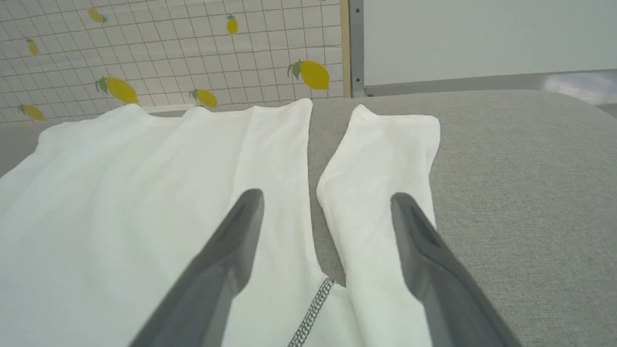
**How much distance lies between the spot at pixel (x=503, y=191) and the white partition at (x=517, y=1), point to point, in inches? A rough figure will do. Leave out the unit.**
38

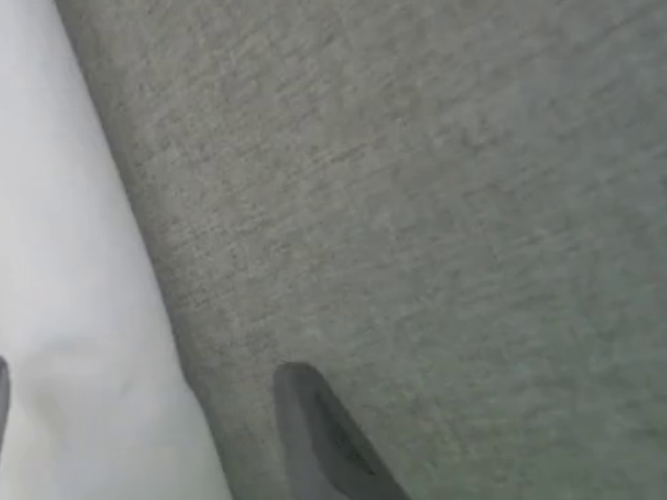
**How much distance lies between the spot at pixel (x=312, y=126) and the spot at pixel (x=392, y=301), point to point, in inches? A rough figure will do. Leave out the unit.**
1

